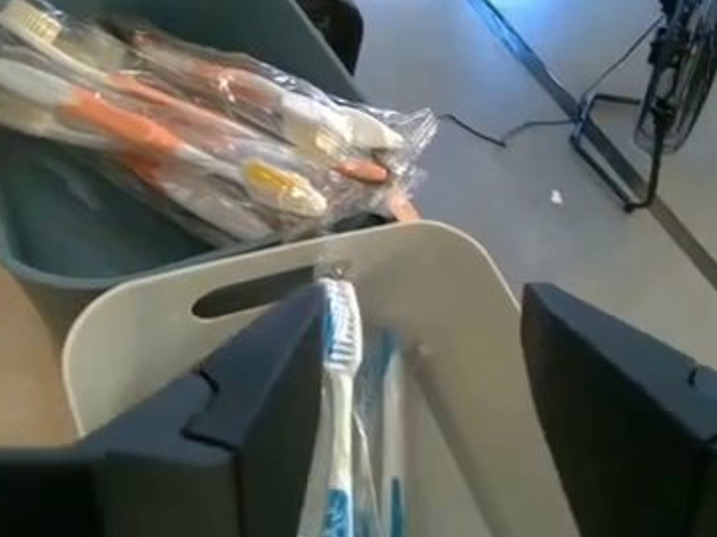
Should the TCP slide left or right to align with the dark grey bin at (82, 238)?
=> left
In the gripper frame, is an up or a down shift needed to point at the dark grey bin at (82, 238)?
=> down
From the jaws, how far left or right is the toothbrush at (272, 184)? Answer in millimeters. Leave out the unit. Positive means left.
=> 44
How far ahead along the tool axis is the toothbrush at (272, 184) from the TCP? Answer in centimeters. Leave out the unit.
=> 10.8
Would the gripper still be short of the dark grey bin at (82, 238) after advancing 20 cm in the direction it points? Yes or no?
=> no
